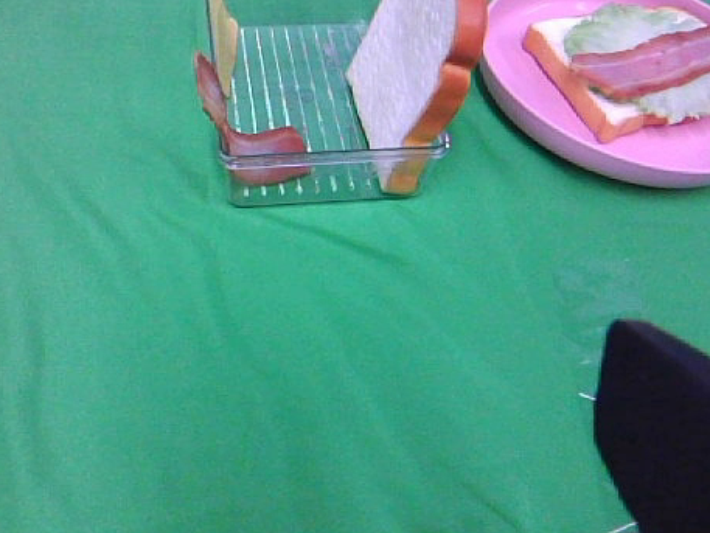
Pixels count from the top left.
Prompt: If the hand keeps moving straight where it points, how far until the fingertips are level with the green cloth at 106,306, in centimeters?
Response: ~26.0 centimeters

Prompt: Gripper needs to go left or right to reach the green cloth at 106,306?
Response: Left

